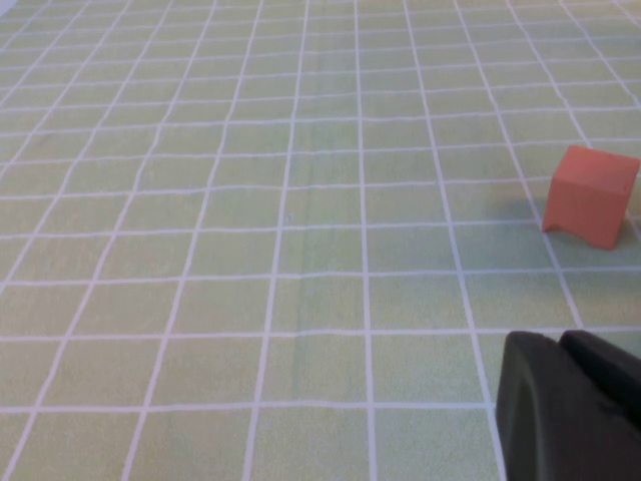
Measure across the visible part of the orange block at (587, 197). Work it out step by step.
True span: about 4.7 cm
Opposite edges: (576, 236), (602, 151)
Span in the image = sqrt((602 - 576)^2 + (236 - 151)^2) = 89 px
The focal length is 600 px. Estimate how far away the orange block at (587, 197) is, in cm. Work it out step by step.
Depth = focal length * true span / span in the image = 600 * 4.7 / 89 = 31.7 cm
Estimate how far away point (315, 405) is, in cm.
26.6
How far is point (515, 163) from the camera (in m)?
0.389
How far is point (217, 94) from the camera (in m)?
0.499
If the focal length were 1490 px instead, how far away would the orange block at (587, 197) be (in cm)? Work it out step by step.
Depth = focal length * true span / span in the image = 1490 * 4.7 / 89 = 78.7 cm
